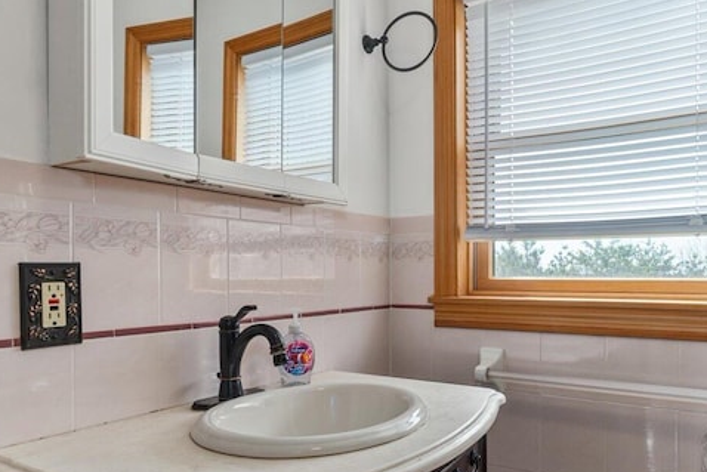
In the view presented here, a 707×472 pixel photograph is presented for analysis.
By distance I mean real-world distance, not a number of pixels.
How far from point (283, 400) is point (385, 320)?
0.69 meters

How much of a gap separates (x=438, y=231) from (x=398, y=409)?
708mm

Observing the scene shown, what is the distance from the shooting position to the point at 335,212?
165cm

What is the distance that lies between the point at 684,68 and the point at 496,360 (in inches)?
37.0

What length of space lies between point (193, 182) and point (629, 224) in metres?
1.13

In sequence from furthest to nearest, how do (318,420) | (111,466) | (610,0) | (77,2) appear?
(610,0), (318,420), (77,2), (111,466)

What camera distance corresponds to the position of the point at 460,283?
173cm

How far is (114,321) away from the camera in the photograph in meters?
1.08

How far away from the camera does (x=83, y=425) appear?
1014 millimetres

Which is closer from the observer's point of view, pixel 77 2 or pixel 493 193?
pixel 77 2

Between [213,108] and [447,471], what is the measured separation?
0.89 meters

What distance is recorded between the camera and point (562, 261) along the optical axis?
163cm

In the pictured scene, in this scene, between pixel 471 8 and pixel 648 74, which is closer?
pixel 648 74

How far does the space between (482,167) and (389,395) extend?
0.84 m

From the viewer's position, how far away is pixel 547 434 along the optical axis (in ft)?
5.03

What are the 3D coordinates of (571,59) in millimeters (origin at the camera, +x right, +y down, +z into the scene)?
(636, -511, 1590)

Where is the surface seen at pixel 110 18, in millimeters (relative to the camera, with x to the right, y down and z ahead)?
(-423, -378, 1002)

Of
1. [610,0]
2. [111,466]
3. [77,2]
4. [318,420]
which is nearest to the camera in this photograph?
[111,466]

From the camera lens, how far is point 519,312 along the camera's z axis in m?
1.58

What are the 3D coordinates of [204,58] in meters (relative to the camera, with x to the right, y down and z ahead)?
(-0.32, -0.38, 1.21)

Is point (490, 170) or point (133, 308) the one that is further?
point (490, 170)

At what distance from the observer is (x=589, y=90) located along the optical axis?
5.11ft

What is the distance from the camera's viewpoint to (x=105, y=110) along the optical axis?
0.98 meters
